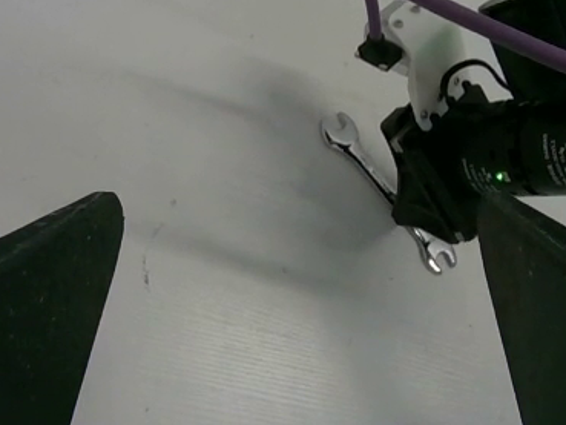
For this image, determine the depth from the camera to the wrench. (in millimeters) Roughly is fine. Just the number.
481
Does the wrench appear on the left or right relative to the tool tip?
right
